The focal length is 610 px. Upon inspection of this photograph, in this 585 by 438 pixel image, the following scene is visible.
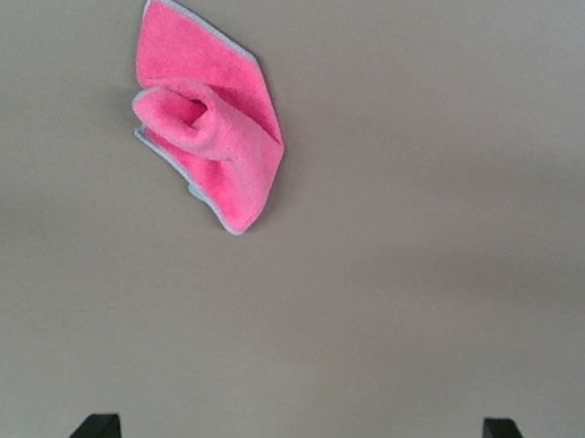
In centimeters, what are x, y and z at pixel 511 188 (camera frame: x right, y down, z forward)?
(20.3, -2.8, 55.2)

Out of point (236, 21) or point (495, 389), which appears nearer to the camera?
point (236, 21)

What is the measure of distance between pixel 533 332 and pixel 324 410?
23.0cm

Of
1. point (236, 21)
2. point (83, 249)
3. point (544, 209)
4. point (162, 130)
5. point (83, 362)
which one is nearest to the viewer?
point (162, 130)

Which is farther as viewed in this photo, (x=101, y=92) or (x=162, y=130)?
(x=101, y=92)

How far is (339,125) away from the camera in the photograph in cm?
54.2

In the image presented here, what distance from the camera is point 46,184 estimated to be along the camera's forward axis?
1.889 ft

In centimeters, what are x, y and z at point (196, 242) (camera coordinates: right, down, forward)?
(-8.9, 2.2, 58.7)

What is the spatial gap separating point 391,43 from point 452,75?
0.061m

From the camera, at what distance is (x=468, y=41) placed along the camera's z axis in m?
0.510

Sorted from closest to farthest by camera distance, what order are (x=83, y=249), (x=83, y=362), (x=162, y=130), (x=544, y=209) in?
(x=162, y=130)
(x=544, y=209)
(x=83, y=249)
(x=83, y=362)

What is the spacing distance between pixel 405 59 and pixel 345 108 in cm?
6.7

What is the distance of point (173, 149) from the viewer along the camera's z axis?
0.537 metres

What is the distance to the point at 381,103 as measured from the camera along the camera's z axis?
0.533 meters

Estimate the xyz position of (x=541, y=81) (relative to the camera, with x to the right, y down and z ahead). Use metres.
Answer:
(0.219, -0.121, 0.518)

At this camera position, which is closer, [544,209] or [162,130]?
[162,130]

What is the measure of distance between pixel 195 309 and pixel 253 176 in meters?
0.171

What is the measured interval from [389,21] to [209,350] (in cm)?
36.0

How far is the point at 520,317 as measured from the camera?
23.45 inches

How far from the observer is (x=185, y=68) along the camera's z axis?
53.1cm

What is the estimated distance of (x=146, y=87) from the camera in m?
0.522

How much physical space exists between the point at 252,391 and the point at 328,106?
0.304 meters

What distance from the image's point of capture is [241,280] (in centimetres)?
59.8
